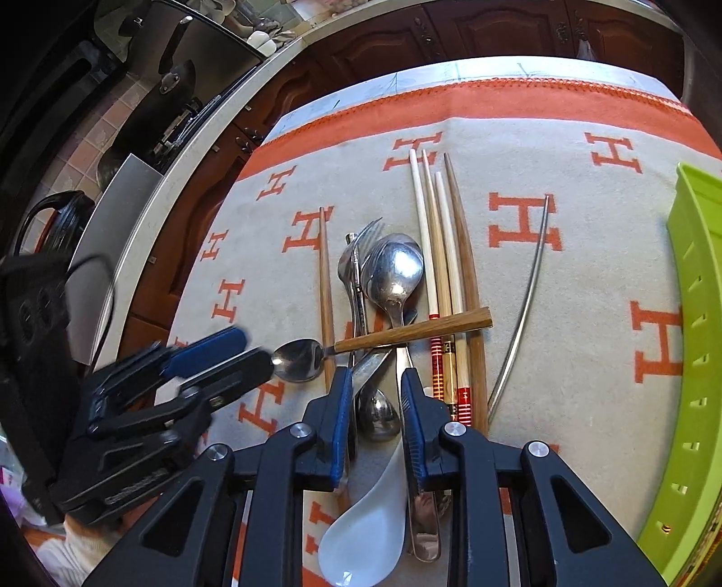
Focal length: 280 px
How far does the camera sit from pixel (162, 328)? 335 mm.
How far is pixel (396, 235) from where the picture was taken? 169 mm.
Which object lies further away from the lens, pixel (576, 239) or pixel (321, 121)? Pixel (321, 121).
